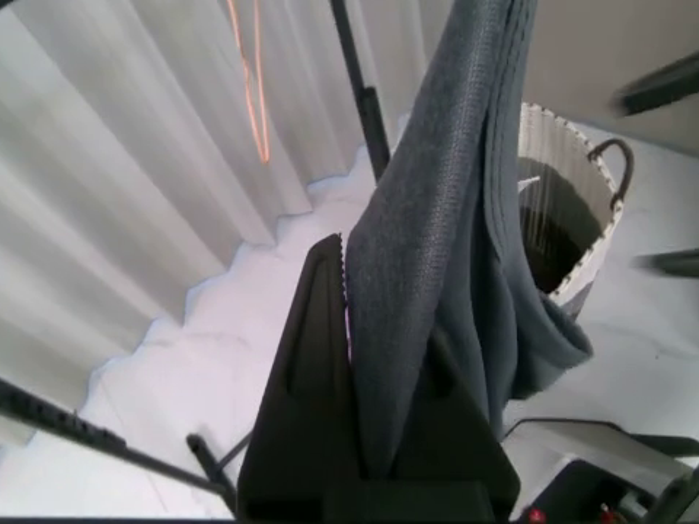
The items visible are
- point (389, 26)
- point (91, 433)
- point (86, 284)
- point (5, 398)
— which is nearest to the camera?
point (5, 398)

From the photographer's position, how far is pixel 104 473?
128.0cm

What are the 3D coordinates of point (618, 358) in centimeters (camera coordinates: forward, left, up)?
(118.0, -63.7, -23.1)

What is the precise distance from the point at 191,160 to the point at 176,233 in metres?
0.233

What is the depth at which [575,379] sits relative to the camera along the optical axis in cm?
116.2

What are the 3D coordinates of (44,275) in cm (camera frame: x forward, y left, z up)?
(117.7, 80.5, -3.6)

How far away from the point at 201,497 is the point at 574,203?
3.828ft

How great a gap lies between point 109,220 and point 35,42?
18.82 inches

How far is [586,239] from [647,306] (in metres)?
0.269

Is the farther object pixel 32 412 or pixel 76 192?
pixel 76 192

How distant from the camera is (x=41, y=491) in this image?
128.7cm

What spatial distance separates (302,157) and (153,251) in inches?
23.34

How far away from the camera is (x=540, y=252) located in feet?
4.428

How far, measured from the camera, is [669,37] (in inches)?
52.52

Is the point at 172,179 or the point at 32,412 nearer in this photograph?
the point at 32,412

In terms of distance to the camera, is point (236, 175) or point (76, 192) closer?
point (76, 192)

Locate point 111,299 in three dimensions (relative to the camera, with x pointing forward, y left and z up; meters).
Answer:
(1.384, 0.727, -0.114)

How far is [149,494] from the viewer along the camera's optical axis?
4.006 feet

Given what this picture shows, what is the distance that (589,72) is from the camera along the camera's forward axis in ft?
5.068

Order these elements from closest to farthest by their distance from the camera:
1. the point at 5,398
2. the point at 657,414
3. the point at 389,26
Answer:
the point at 5,398
the point at 657,414
the point at 389,26

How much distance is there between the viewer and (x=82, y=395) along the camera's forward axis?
142.3 centimetres

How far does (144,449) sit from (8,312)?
1.737 feet

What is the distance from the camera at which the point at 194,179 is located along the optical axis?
1366mm
